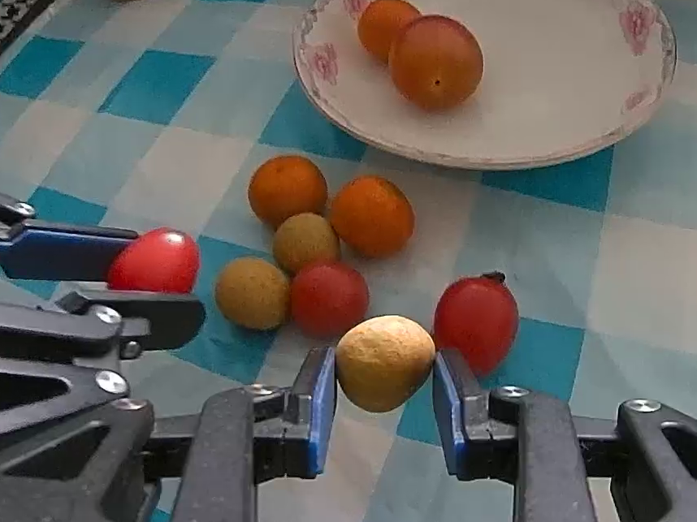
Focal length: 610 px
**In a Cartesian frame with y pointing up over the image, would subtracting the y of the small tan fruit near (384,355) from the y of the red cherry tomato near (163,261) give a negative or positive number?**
positive

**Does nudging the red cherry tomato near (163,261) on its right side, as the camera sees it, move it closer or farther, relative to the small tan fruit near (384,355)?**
farther

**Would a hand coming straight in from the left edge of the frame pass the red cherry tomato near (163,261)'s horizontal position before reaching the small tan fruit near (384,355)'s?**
yes

